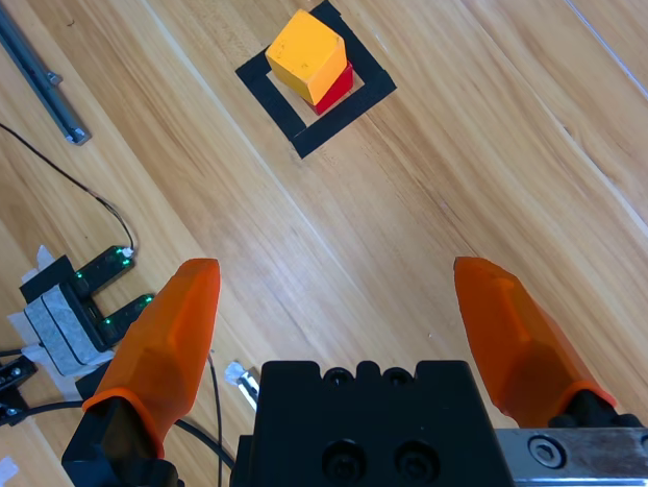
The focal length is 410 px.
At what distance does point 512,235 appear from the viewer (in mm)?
340

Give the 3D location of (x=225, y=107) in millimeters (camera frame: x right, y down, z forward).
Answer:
(-88, -121, 366)

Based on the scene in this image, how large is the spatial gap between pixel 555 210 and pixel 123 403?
1.149 feet

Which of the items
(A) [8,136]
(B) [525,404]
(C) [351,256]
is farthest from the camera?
(A) [8,136]

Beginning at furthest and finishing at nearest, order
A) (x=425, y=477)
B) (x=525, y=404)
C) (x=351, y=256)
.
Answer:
(x=351, y=256) > (x=525, y=404) > (x=425, y=477)

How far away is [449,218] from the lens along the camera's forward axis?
34.5 cm

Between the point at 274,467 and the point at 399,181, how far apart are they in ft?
1.012

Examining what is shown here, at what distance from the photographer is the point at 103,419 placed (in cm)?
7.8

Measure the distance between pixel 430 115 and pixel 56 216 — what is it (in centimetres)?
35.2

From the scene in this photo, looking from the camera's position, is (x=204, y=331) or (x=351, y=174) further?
(x=351, y=174)

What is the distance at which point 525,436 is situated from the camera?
7.6cm

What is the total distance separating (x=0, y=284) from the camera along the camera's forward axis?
1.243 feet

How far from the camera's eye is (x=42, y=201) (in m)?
0.378

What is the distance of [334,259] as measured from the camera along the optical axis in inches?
13.88

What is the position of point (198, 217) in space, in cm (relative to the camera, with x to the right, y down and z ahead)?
(-11.2, -2.3, 36.5)

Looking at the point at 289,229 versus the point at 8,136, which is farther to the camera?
the point at 8,136

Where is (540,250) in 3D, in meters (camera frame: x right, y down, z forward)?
(0.179, 0.006, 0.337)

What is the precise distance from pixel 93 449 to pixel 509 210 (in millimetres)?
339

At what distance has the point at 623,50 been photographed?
33.6 centimetres

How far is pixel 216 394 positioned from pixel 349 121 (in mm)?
266

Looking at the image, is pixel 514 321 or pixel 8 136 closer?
pixel 514 321

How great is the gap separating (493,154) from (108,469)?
0.345m

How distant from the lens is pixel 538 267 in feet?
1.105
